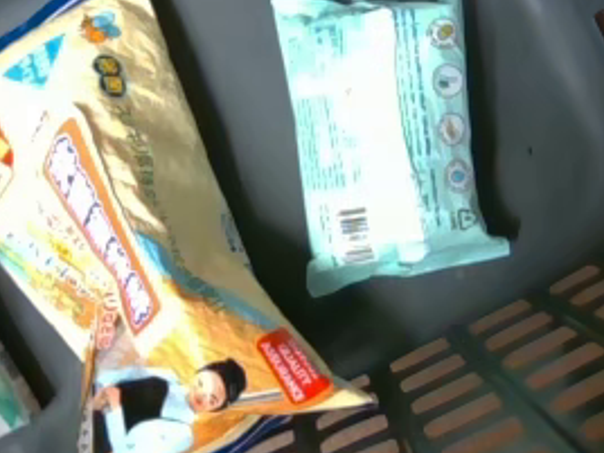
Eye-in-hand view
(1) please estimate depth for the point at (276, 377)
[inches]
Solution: It's about 10.2 in away.
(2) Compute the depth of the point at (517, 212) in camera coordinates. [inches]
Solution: Roughly 13.0 in from the viewpoint.
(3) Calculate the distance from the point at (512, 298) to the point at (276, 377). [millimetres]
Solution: Straight line: 120 mm.
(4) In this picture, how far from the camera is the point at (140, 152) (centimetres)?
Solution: About 28.0 cm.
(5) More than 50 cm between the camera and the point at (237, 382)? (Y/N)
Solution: N
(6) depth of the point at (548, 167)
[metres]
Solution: Somewhere near 0.331 m.
